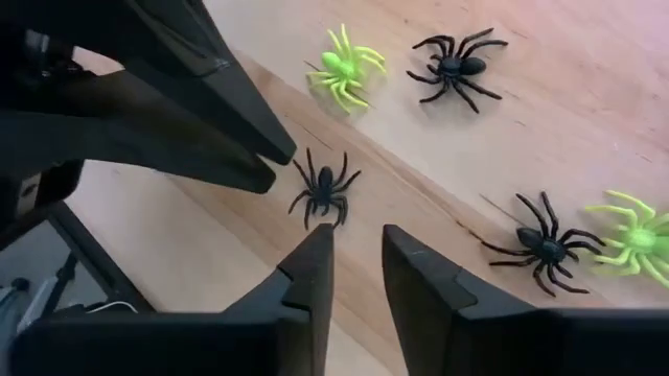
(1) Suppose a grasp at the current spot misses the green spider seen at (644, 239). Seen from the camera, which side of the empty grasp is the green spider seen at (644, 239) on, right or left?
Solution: Right
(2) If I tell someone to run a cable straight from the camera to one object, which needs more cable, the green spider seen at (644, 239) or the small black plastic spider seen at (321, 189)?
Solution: The small black plastic spider
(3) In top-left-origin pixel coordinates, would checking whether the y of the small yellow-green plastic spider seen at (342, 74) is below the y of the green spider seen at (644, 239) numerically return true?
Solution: Yes
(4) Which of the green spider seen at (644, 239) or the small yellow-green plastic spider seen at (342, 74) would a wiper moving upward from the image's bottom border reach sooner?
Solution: The green spider
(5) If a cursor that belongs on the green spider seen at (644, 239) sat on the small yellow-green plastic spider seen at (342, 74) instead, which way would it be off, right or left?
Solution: Left
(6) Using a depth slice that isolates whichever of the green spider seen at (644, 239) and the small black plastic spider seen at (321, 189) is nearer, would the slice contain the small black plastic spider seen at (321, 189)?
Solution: No
